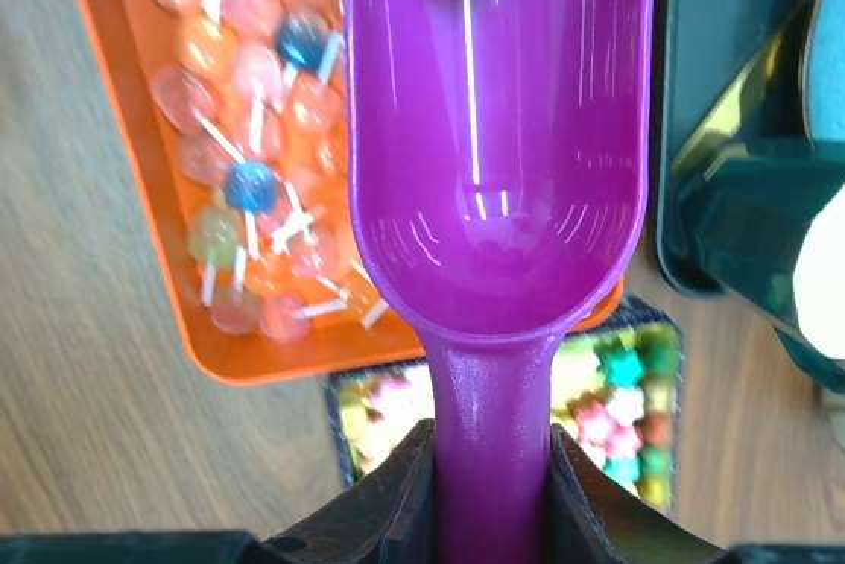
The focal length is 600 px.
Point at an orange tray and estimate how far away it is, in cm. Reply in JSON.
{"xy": [129, 29], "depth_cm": 22.6}
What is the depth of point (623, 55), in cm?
10.4
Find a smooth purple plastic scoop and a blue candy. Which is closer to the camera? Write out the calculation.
Smooth purple plastic scoop: at (497, 101), depth ≈ 11.5 cm
Blue candy: at (251, 181), depth ≈ 25.2 cm
Depths: 11.5 < 25.2
Closer: smooth purple plastic scoop
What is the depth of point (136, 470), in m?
0.302
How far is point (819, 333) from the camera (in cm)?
23.6
